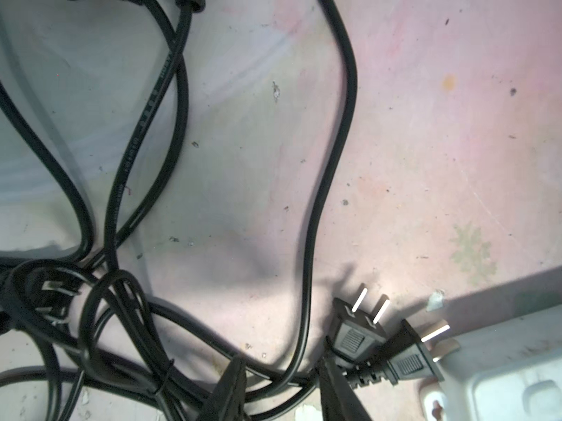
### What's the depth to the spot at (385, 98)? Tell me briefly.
That's 11.7 centimetres.

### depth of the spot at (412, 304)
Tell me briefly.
That's 12.7 centimetres.

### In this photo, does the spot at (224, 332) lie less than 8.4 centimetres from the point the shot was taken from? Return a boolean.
false

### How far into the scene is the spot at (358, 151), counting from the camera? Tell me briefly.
The camera is 12.0 centimetres from the spot at (358, 151).

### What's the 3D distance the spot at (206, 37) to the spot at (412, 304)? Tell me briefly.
16.4 centimetres

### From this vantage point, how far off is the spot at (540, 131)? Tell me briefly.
Around 11.8 centimetres.

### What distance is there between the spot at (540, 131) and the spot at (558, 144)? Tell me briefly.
Somewhere around 1.1 centimetres.

